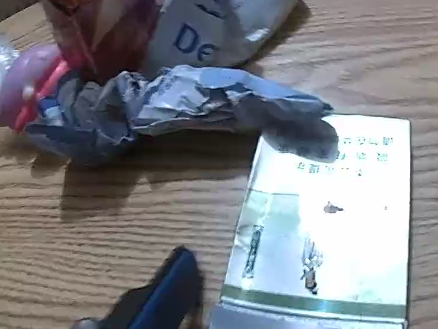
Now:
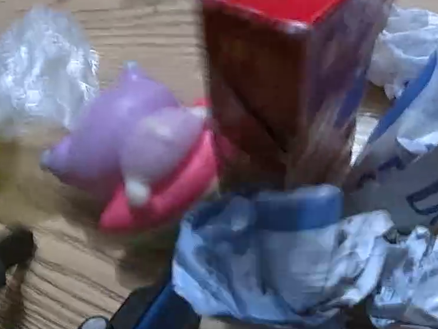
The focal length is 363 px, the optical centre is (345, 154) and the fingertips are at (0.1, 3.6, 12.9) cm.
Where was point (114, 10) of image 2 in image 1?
[34, 30]
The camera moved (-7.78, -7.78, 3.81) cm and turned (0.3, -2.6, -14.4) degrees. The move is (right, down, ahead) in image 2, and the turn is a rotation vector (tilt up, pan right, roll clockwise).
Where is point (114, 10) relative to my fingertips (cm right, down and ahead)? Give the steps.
Match in image 1: (34, 30)
Lens distortion: too large to triangulate
Depth by eye ~ 20.0 cm
Right of the camera ~ -16.1 cm
Down from the camera ~ -10.0 cm
From the fingertips = (right, down, depth) - fingertips = (-16.1, -10.0, 20.0) - (0.1, 3.6, 12.9) = (-16.2, -13.6, 7.1) cm
Between the fingers? no
